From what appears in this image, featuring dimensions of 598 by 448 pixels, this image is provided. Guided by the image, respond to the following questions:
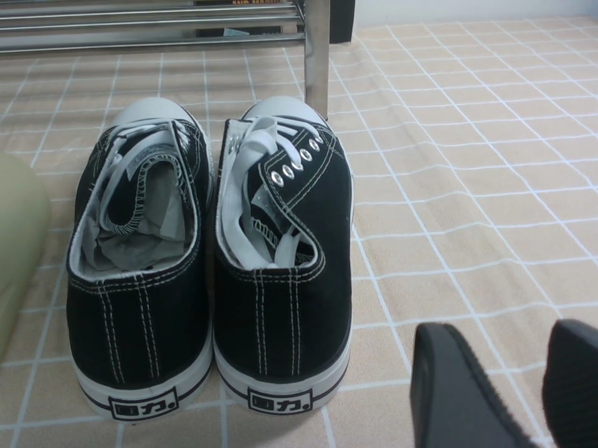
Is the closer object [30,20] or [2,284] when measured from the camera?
[2,284]

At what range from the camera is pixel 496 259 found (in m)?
0.438

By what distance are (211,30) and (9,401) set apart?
25.00 inches

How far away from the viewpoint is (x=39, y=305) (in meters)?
0.412

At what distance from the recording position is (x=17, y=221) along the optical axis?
1.165ft

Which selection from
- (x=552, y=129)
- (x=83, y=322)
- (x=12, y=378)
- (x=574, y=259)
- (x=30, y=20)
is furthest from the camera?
(x=30, y=20)

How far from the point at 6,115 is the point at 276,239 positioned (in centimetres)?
52.3

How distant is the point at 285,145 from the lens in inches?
12.19

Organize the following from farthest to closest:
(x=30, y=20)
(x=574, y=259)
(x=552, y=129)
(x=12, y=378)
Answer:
(x=30, y=20) → (x=552, y=129) → (x=574, y=259) → (x=12, y=378)

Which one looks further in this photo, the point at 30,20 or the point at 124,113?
the point at 30,20

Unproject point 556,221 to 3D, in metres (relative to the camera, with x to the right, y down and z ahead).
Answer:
(0.210, -0.002, 0.473)

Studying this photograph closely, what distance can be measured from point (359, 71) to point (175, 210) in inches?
19.73

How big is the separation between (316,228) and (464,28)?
0.723 m

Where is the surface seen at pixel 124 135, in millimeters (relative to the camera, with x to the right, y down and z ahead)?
(-111, -56, 355)

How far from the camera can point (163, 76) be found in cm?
76.6

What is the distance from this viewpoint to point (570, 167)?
0.540 metres

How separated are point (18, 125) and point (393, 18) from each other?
0.600 meters

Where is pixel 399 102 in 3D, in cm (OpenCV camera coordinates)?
(12.0, -14.4, 68.3)

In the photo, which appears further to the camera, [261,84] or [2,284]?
[261,84]

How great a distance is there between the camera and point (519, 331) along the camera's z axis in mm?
376

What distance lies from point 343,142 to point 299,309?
0.358 meters

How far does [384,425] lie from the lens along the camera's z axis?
319mm

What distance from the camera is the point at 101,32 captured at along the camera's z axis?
0.760 metres
